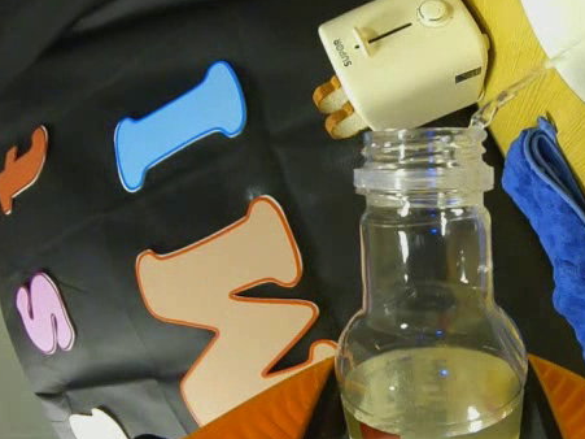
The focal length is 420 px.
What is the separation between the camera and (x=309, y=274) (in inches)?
22.51

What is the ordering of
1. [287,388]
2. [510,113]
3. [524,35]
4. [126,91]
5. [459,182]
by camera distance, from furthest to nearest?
[126,91]
[510,113]
[524,35]
[287,388]
[459,182]

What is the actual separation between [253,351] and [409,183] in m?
0.533

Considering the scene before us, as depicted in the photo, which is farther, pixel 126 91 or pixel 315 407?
pixel 126 91

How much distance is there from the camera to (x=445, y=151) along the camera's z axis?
9.4cm

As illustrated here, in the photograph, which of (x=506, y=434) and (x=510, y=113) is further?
(x=510, y=113)

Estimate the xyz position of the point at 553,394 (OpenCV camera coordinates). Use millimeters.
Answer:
(71, 62, 95)

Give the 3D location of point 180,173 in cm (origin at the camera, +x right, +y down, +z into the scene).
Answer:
(-18.5, -7.9, 65.8)

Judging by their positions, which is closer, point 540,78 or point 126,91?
point 540,78

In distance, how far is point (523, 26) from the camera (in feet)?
0.888

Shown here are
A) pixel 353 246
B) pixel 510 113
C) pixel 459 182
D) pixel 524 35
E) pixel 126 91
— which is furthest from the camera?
pixel 126 91

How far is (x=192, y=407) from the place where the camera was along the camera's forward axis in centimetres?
59.5

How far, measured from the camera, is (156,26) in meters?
0.711

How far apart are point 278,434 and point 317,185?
0.501m

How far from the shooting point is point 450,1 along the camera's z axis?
337 millimetres

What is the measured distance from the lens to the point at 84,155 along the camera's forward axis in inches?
28.95

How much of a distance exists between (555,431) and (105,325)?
2.389ft

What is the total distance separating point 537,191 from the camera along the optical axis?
360 mm

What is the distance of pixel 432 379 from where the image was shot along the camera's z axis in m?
0.097

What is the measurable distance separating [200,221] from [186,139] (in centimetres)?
15.3

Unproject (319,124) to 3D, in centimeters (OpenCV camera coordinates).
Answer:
(3.6, -15.8, 59.7)

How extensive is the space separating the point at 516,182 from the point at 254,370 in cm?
45.7
